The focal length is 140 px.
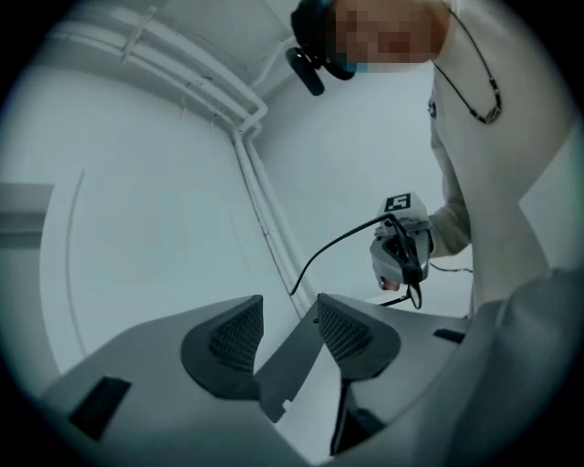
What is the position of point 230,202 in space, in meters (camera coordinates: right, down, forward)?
(-0.398, -0.179, 0.831)

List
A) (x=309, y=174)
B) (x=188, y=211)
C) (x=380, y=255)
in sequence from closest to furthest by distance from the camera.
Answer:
(x=380, y=255), (x=188, y=211), (x=309, y=174)

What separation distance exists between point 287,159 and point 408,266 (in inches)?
49.91

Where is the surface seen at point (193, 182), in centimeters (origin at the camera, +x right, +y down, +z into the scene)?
(-55.2, -26.9, 65.4)

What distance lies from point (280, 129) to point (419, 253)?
153.9 cm

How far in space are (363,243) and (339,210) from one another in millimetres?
295

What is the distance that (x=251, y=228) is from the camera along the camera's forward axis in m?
0.885

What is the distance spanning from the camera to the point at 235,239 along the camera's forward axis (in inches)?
29.11

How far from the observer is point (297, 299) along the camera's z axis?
0.848 metres

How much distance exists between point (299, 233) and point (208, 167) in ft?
2.732

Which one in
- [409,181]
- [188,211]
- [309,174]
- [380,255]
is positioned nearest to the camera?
[380,255]

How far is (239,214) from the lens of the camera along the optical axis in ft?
2.792

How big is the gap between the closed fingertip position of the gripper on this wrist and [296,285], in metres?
0.790

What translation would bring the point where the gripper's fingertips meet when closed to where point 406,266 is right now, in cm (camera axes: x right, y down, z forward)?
(13.1, -0.9, 2.7)

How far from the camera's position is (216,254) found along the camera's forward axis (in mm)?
599

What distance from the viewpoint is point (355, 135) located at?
0.897 meters

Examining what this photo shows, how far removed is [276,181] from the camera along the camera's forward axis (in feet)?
4.025

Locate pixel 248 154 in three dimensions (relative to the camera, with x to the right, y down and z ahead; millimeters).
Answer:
(-456, -796, 1294)

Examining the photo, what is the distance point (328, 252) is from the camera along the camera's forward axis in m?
1.005

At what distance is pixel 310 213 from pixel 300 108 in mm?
1094

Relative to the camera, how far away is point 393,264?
0.507 feet

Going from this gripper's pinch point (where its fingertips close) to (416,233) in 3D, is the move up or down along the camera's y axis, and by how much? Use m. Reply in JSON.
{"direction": "up", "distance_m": 0.048}

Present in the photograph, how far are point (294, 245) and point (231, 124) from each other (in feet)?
4.539

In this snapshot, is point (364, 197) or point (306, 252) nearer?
point (364, 197)

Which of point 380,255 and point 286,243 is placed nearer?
point 380,255

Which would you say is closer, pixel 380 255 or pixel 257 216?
pixel 380 255

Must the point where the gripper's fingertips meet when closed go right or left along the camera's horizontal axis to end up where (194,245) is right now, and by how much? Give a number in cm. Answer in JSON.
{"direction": "left", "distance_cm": 43.4}
